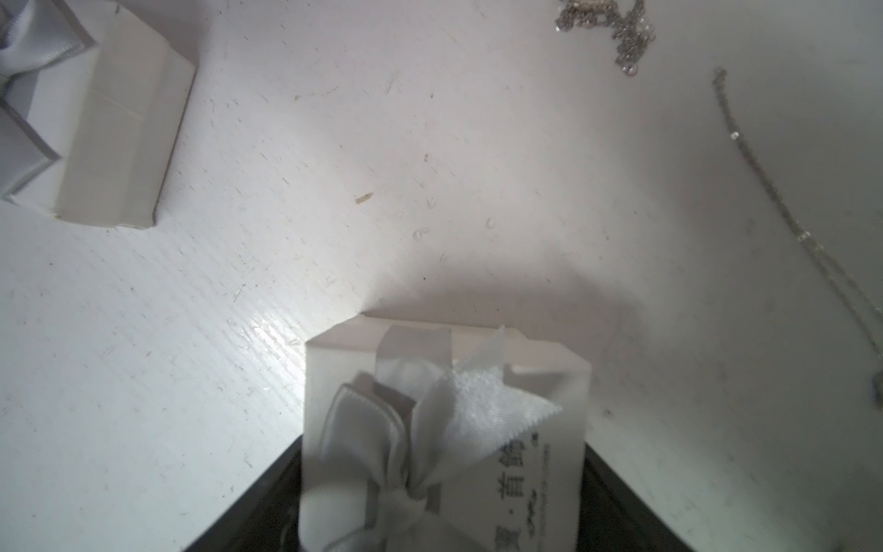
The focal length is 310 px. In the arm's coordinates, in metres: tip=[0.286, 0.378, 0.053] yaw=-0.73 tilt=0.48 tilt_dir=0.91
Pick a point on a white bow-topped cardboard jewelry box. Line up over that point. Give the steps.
White bow-topped cardboard jewelry box: at (510, 503)
Spot straight below the gripper: (444, 397)
Gap right in the image ≈ 0.019 m
Gap up in the image ≈ -0.006 m
Image right, in the arm's axes = (cos(yaw), sin(yaw)) = (cos(-0.73), sin(-0.73)) = (0.745, -0.667)
Image up, in the arm's axes = (-sin(yaw), cos(yaw)) = (0.667, 0.745)
Move = gap right × image right + gap up × image up = 0.019 × (0.745, -0.667) + (-0.006) × (0.667, 0.745) = (0.010, -0.017) m
Goal = tip + move = (0.286, 0.378) + (0.010, -0.017) = (0.296, 0.361) m
Length of the move = √(0.010² + (-0.017)²) = 0.01972 m
Already lined up (within 0.02 m)? 0.01972 < 0.02, so yes
